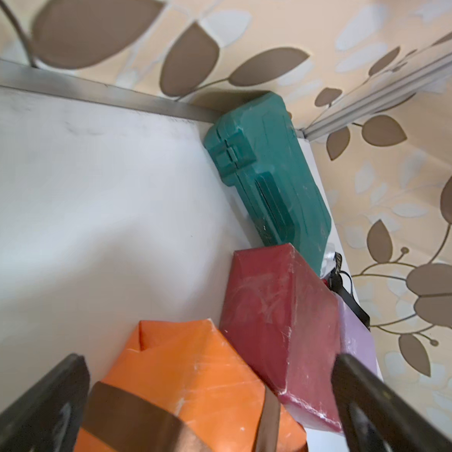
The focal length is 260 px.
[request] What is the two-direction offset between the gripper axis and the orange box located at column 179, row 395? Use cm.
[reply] Left: 1.5 cm and down: 4.0 cm.
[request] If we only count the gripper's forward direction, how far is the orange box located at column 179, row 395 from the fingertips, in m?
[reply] ~0.014 m.
